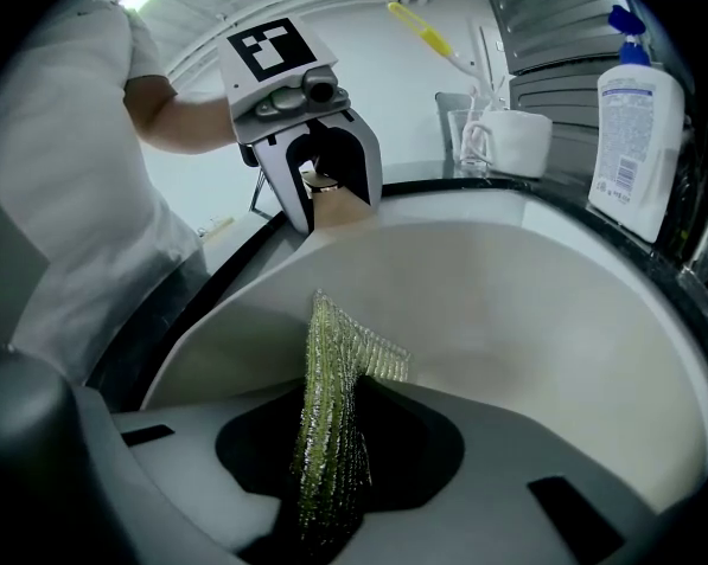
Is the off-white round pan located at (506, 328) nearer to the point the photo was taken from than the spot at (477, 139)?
yep

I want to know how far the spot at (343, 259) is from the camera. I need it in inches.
about 4.4 in

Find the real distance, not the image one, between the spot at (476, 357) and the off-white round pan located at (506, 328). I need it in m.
about 0.036 m

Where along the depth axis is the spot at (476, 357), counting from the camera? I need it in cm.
about 12.1 cm

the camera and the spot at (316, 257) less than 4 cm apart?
nope

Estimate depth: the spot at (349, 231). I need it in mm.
about 119 mm

